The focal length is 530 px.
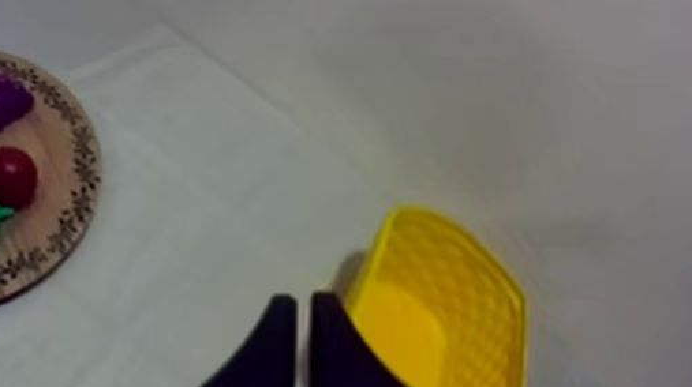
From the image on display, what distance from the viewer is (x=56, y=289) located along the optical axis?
1.183 feet

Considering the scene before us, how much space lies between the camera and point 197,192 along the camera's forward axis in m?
0.501

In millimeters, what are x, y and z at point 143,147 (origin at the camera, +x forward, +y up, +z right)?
(499, 46, -199)

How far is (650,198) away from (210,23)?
0.573 m

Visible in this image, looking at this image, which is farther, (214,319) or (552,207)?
(552,207)

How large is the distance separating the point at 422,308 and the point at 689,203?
0.336m

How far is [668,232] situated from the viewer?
1.779ft

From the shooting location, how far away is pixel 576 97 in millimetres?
521

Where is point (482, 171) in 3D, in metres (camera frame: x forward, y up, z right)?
(0.603, 0.027, 0.158)

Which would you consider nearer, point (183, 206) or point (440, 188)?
point (183, 206)

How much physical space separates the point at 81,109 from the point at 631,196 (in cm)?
59.3

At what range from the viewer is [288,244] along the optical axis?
0.525 metres

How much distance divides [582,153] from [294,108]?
1.140ft

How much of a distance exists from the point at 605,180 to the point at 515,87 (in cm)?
14.7

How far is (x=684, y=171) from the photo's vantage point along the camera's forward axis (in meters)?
0.503

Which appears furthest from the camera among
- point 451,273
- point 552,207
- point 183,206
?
point 552,207

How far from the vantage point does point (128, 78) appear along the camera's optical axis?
1.792 ft

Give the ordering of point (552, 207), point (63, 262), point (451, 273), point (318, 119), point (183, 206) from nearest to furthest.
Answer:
point (63, 262) → point (183, 206) → point (451, 273) → point (552, 207) → point (318, 119)

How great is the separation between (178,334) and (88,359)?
0.259 ft

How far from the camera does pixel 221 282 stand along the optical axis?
453mm

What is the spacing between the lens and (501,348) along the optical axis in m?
0.484

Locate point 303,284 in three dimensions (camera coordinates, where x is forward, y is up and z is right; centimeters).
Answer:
(50.2, -8.7, -4.0)

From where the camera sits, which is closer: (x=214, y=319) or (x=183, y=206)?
(x=214, y=319)
